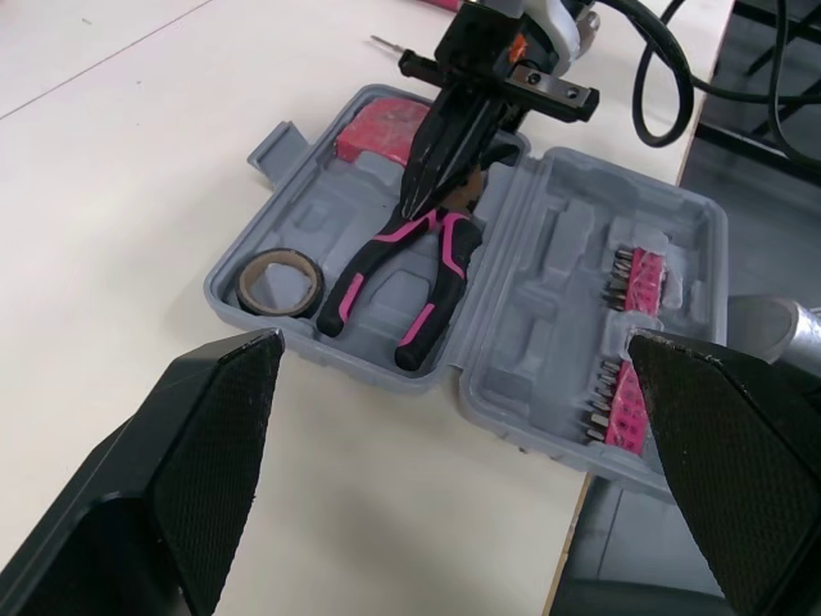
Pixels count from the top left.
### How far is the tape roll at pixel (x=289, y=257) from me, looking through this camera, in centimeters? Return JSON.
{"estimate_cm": 26.1}

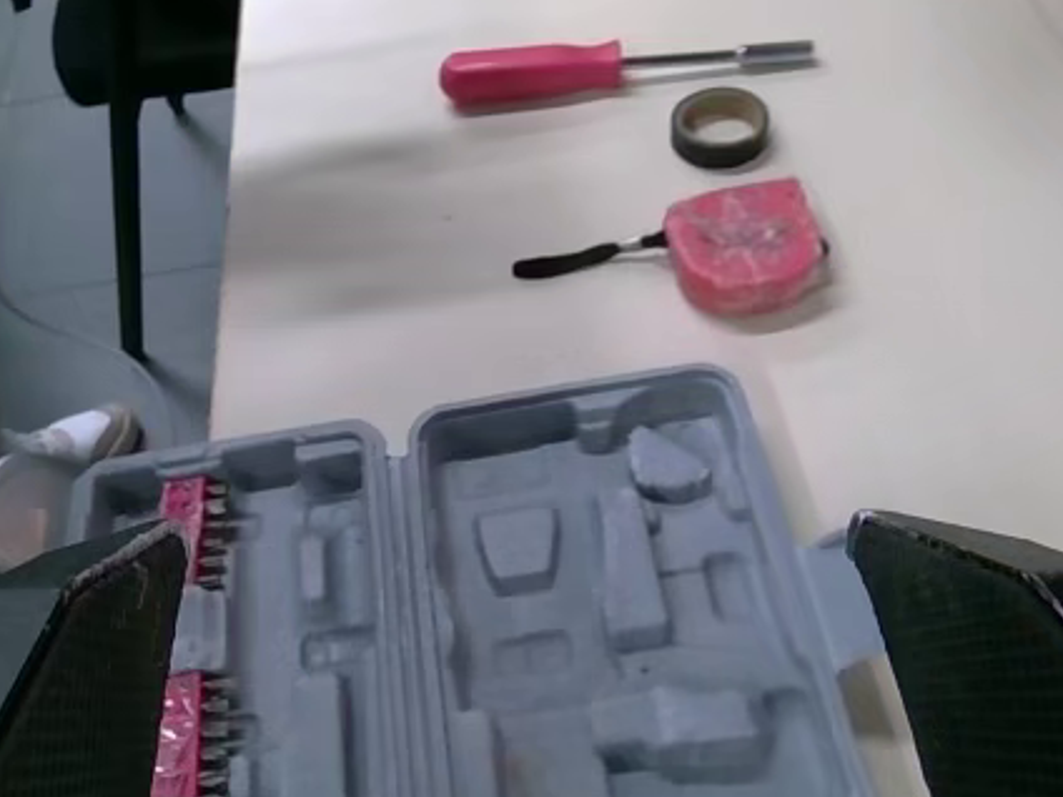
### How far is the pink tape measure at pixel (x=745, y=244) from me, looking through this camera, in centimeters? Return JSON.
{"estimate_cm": 38.5}

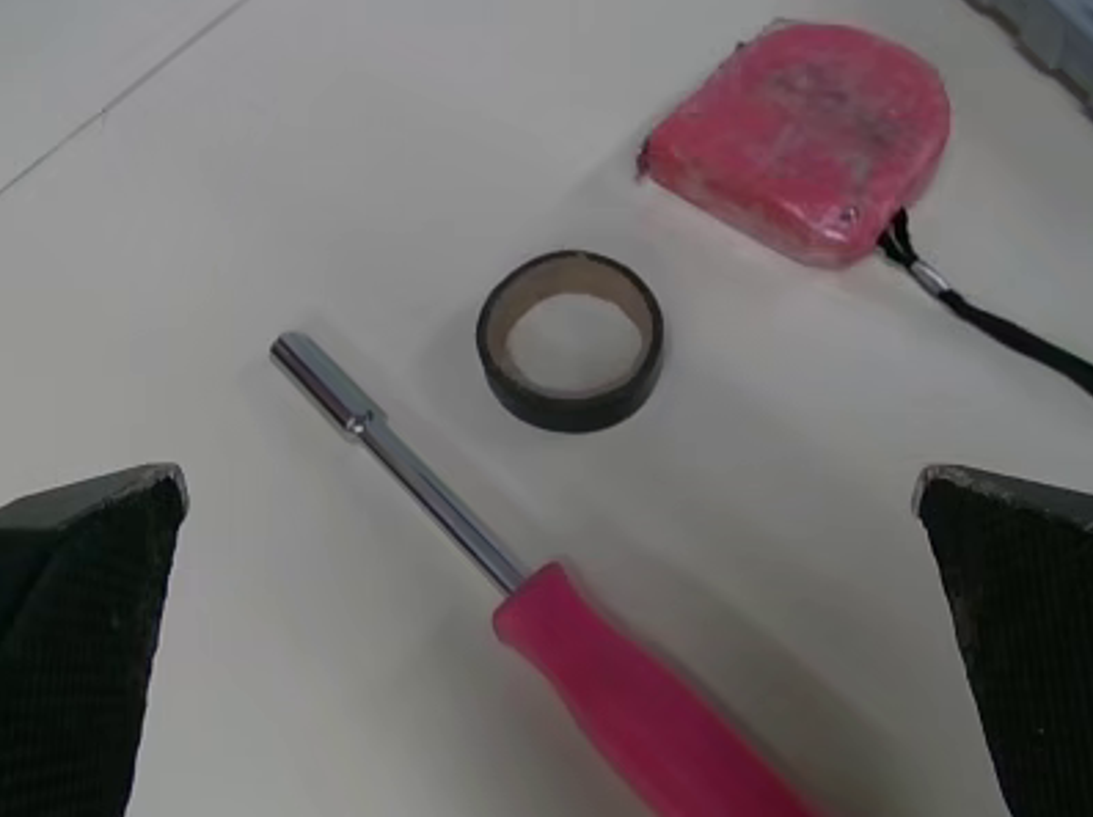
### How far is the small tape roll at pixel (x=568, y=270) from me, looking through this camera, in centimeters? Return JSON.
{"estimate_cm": 25.6}

